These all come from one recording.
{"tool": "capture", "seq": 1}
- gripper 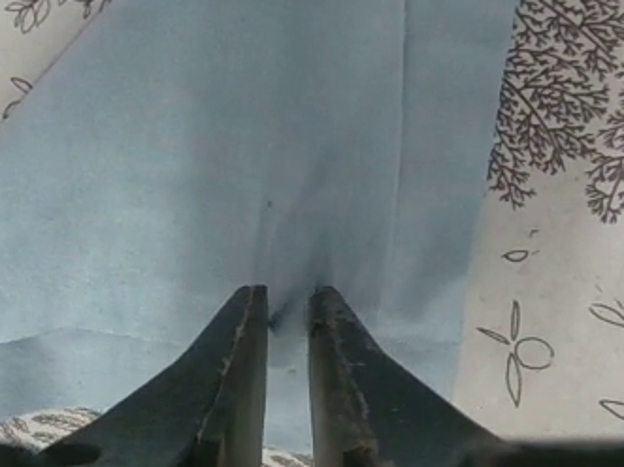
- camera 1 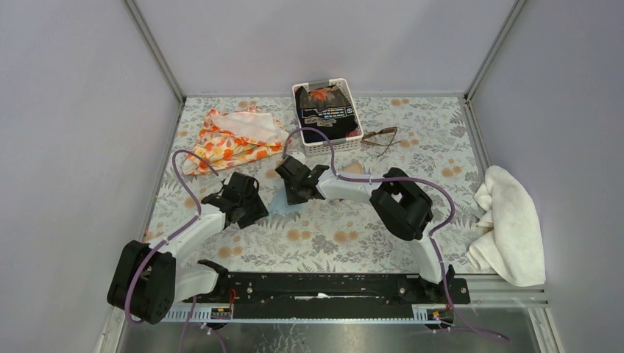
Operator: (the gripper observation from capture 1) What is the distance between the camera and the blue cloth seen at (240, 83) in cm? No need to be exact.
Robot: 14
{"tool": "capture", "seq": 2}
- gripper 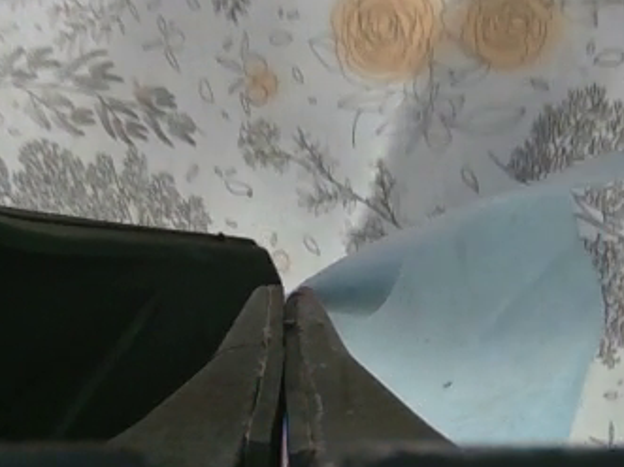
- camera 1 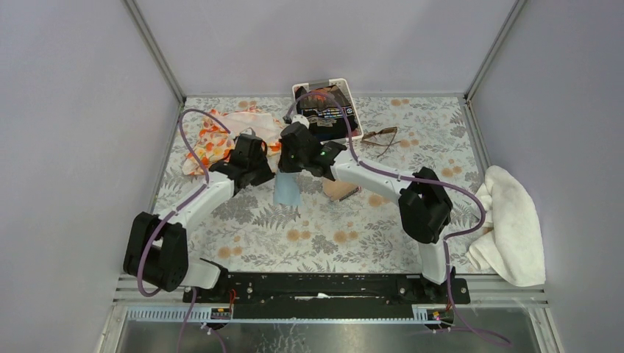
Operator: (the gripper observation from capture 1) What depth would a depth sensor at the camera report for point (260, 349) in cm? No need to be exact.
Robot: 13
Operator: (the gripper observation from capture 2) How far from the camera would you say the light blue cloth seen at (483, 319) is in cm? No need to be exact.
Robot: 27
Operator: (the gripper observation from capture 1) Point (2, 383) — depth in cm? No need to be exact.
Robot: 17
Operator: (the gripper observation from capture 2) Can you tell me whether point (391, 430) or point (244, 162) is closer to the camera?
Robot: point (391, 430)
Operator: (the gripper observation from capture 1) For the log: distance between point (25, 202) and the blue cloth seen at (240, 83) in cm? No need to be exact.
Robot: 5
